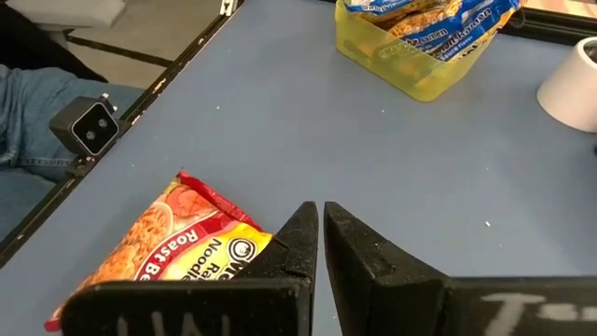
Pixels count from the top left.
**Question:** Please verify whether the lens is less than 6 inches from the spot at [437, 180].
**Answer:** No.

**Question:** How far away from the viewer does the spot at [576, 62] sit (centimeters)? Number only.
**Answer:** 35.9

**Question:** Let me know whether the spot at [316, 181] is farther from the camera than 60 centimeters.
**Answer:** No.

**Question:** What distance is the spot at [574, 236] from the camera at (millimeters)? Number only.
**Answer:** 286

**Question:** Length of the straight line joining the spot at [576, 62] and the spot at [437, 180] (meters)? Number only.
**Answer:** 0.233

